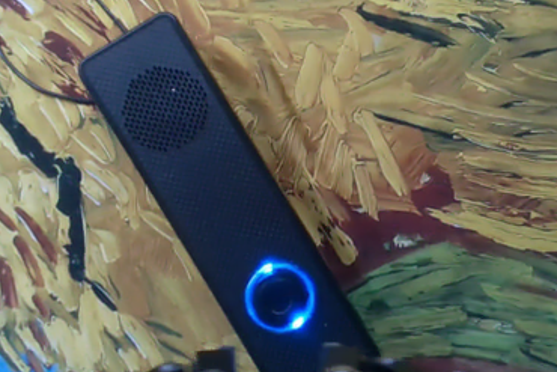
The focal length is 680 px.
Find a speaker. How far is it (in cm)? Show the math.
Position in the image: (149, 80)
Edge pixels: (180, 237), (273, 180)
Apparent span = √((273 - 180)² + (237 - 180)²) = 109 px
Real span ≈ 5.0 cm
Depth = focal length × real span / apparent span = 680 × 5.0 / 109 = 31.2 cm
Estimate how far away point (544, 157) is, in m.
0.372
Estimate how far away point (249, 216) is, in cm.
30.8
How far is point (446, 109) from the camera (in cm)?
37.0
